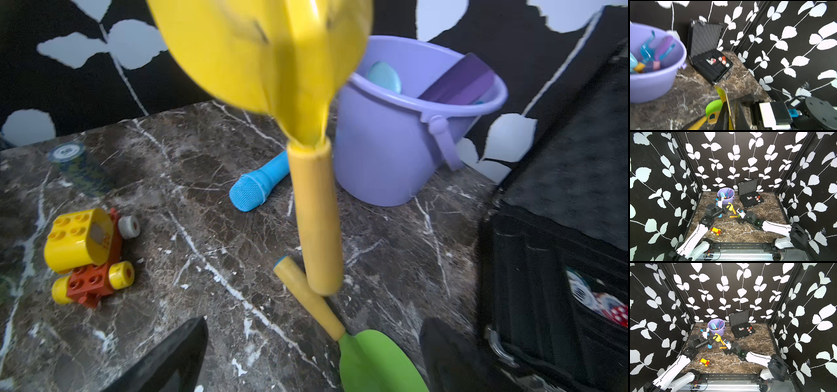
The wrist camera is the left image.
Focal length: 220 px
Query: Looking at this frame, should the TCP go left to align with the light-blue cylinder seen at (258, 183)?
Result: Yes.
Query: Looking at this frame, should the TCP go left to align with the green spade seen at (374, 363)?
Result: No.
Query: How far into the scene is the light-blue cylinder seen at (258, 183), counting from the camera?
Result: That's 314mm.
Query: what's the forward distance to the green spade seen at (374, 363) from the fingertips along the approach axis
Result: 74mm or so.
